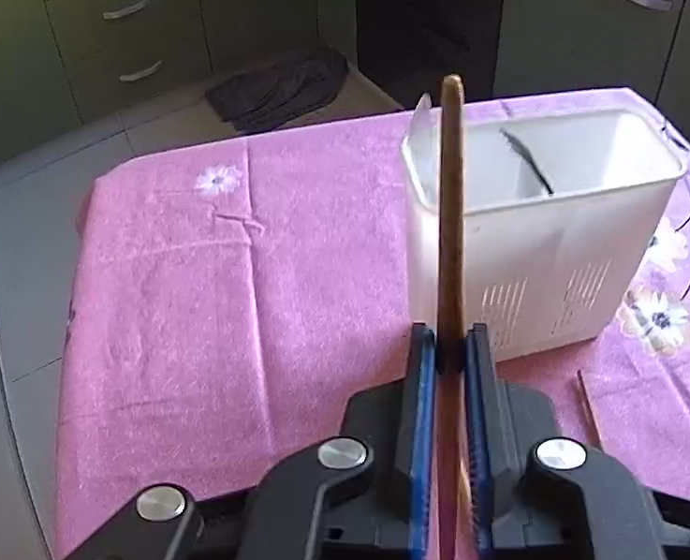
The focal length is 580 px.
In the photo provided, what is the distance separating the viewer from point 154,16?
156.7 cm

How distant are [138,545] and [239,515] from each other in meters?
0.018

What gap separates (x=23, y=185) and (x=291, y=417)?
66.68 inches

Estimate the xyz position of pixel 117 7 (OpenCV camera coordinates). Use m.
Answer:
(-0.707, -0.766, 1.476)

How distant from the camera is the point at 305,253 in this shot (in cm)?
45.1

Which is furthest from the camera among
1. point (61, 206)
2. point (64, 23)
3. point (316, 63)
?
point (316, 63)

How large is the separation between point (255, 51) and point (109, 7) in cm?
55.4

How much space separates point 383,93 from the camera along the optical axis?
5.516 ft

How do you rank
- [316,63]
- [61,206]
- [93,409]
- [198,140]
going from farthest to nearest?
1. [316,63]
2. [198,140]
3. [61,206]
4. [93,409]

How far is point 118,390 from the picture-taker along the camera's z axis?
1.258ft

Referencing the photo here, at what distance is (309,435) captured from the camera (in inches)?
13.98

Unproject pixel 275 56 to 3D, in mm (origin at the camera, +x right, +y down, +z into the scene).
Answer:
(-261, -767, 1901)

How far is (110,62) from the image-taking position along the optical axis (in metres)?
1.594

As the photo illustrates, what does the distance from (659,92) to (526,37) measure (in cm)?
32.7

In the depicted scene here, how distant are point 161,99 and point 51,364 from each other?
98.7 centimetres

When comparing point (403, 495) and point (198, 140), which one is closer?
point (403, 495)

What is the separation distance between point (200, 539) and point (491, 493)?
0.042 m

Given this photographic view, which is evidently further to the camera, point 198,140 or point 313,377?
point 198,140

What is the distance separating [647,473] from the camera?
0.312m

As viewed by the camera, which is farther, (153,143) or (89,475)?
(153,143)

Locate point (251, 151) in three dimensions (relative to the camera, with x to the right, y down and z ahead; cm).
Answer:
(-9.1, -12.0, 53.7)

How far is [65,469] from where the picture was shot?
344 mm

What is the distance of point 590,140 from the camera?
29.9 cm
